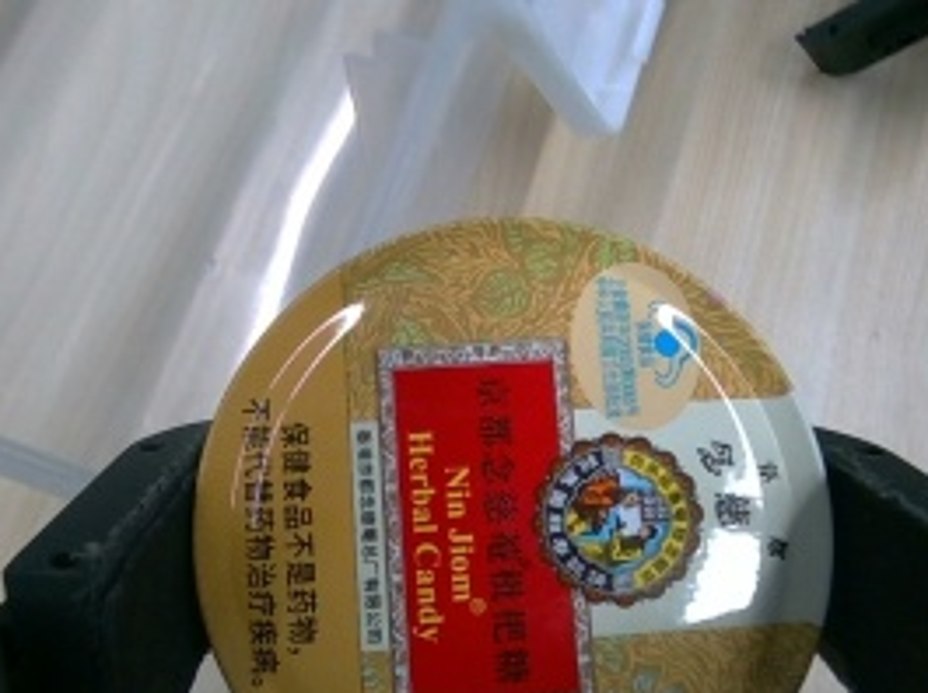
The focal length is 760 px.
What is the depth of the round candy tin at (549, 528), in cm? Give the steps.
True size: about 6.5 cm
Endpoints: (197, 528), (828, 528)
Size in the image = 828 - 197 = 631 px
Depth = focal length * true size / size in the image = 760 * 6.5 / 631 = 7.8 cm
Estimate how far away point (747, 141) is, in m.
0.25
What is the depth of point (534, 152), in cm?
25.3
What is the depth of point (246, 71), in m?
0.26
